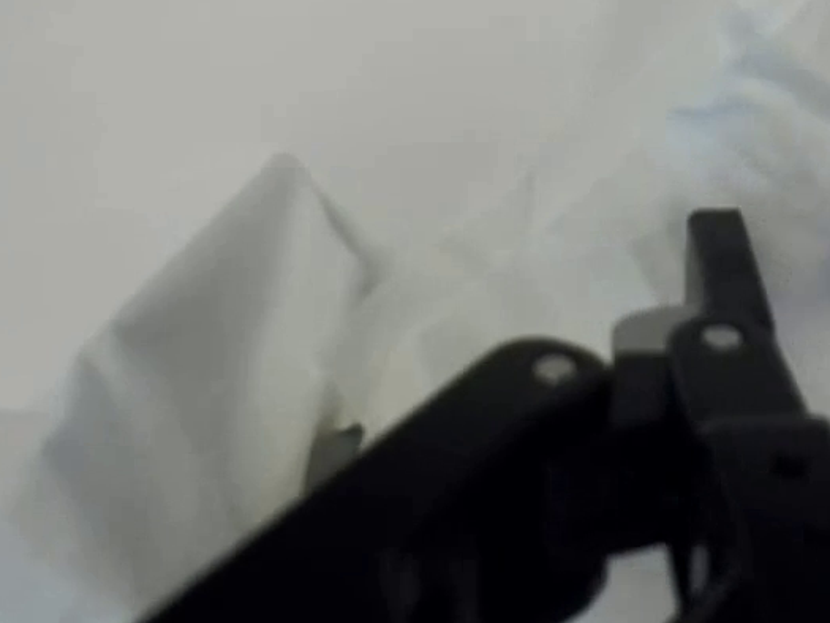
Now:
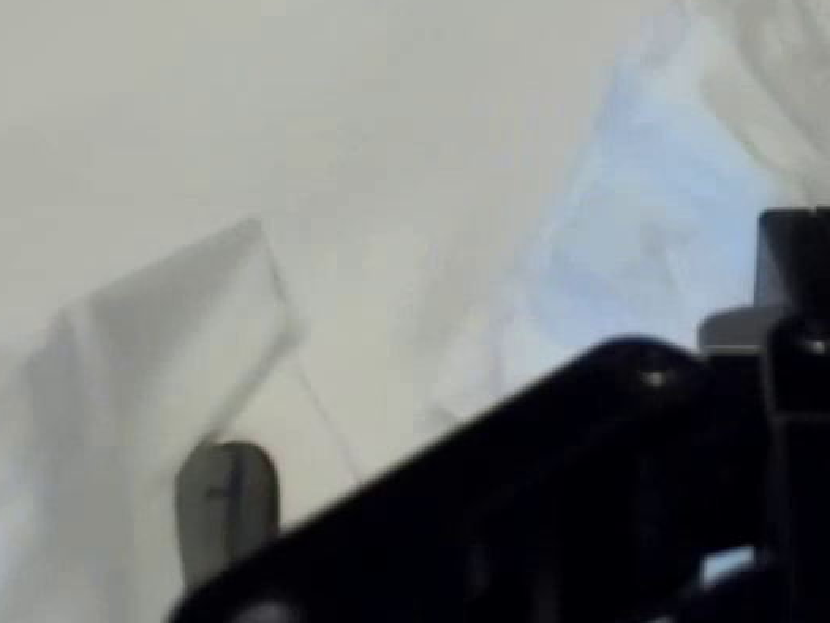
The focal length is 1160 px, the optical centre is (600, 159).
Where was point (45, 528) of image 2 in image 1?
out of view
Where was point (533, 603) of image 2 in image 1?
on the gripper
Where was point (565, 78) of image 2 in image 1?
out of view
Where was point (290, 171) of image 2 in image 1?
[307, 78]
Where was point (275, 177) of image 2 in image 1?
[293, 91]
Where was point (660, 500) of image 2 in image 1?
on the gripper
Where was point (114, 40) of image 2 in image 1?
out of view
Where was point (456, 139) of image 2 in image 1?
out of view
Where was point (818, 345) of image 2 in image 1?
on the gripper
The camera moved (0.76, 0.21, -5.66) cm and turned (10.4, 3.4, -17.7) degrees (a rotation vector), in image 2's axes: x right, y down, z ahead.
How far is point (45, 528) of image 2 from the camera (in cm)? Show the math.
In image 1: out of view, so can't triangulate
Depth ≈ 17.7 cm
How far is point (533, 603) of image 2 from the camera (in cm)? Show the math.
In image 1: it moves with the camera, so can't triangulate
Depth ≈ 10.3 cm
